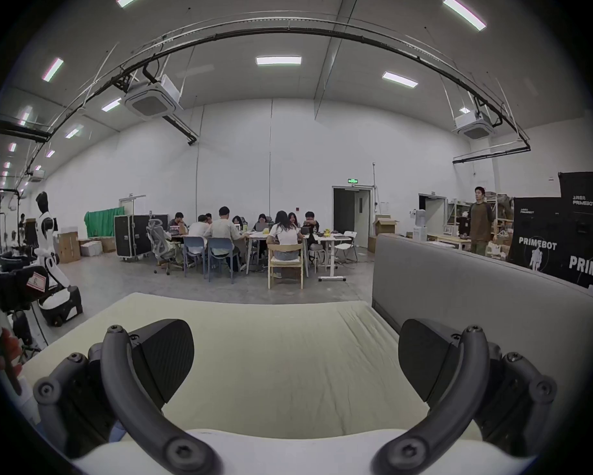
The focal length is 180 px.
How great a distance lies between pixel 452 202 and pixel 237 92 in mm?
9831

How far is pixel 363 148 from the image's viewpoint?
5.835m

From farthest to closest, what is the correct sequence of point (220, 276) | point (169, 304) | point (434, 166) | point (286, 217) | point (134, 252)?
point (434, 166)
point (134, 252)
point (220, 276)
point (286, 217)
point (169, 304)

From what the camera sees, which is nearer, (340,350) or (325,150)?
(340,350)

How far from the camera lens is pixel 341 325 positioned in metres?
0.978

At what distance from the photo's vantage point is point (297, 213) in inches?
233.95

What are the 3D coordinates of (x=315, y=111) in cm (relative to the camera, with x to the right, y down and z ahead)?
(68.0, -448.3, 555.5)

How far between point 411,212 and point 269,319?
7.173m

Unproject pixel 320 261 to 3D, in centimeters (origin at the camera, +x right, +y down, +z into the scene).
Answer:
(56.3, 56.0, 432.3)

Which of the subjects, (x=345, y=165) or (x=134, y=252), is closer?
(x=134, y=252)

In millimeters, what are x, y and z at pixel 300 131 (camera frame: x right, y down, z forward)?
(142, -3613, 5625)

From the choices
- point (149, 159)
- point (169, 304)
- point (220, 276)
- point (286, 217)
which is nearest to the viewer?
point (169, 304)

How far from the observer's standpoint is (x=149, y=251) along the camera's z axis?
4451mm

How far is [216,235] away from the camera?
294.3 centimetres

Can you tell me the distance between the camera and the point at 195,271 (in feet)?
11.739

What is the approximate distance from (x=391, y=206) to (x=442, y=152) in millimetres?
4159

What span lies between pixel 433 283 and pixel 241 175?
601.4 centimetres

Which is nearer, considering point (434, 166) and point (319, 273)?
point (319, 273)

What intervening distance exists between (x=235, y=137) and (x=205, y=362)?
6.490 metres

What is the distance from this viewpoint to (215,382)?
530 millimetres

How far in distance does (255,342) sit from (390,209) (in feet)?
21.962

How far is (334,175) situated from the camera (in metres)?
5.887

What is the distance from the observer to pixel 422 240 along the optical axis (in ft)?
12.812
